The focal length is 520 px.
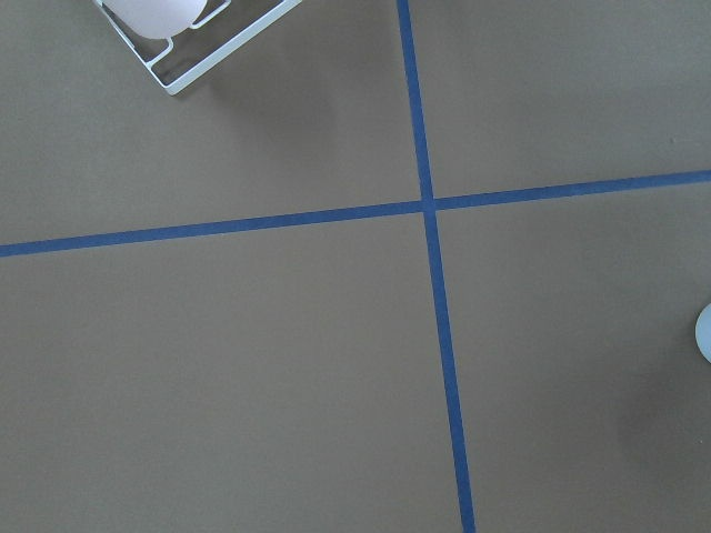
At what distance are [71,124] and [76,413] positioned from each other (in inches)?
9.41

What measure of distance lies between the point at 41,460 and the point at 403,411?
288mm

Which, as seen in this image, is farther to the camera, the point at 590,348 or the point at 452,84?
the point at 452,84

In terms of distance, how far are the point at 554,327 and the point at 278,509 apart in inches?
10.12

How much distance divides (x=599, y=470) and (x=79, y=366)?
1.360 ft

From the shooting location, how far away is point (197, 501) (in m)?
0.40

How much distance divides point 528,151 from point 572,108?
53 millimetres

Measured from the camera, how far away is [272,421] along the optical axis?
40.4 cm

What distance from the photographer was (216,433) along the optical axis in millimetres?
404

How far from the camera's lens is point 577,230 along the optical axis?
41.4 cm

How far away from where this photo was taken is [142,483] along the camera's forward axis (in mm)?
402

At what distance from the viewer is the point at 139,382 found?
16.15 inches

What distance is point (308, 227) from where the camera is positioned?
421mm

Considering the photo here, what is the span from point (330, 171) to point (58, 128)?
23.4 centimetres

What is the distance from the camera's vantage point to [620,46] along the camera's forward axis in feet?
1.41

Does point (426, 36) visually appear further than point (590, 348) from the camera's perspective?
Yes

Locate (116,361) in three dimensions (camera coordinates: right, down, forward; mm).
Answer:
(-192, 73, 412)

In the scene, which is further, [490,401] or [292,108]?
[292,108]

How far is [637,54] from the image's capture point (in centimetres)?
42.9

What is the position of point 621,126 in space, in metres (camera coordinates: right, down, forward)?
(0.217, -0.118, 0.423)

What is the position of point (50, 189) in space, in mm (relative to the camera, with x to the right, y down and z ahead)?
(-255, -67, 430)
